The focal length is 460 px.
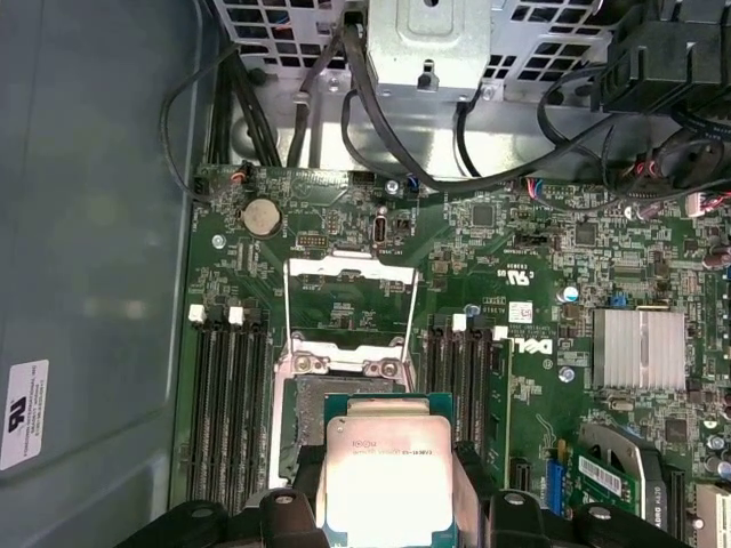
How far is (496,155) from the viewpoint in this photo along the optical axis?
0.887 feet

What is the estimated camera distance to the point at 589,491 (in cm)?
20.5

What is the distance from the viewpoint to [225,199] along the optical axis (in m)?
0.254

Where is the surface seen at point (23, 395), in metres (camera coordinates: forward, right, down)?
(0.135, -0.102, 0.035)

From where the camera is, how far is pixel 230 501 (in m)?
0.238

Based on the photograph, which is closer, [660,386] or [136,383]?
[136,383]

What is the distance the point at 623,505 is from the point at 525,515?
0.114 metres

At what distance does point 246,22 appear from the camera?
22.7 cm

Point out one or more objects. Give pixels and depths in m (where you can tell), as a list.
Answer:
- thin metal cover (344, 268)
- green motherboard (548, 287): 0.251 m

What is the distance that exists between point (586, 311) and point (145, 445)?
239 millimetres

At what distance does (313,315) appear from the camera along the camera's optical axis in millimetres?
249

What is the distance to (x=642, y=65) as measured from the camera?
18.3 cm

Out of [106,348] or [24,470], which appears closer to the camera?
[24,470]

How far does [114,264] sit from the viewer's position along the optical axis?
0.594ft

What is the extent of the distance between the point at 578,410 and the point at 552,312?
55 millimetres

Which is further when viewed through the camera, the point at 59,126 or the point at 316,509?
the point at 59,126

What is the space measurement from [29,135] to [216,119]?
0.497ft

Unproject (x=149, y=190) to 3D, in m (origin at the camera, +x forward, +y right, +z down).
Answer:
(0.208, -0.099, -0.041)
